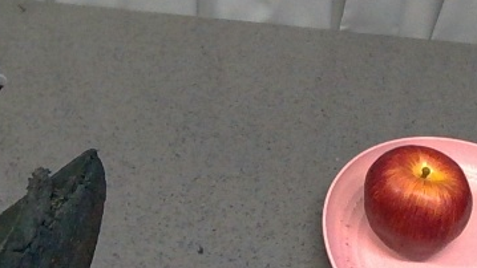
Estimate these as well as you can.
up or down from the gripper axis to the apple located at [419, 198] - down
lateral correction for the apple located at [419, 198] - right
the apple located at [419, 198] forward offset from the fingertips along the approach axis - 20.5 cm
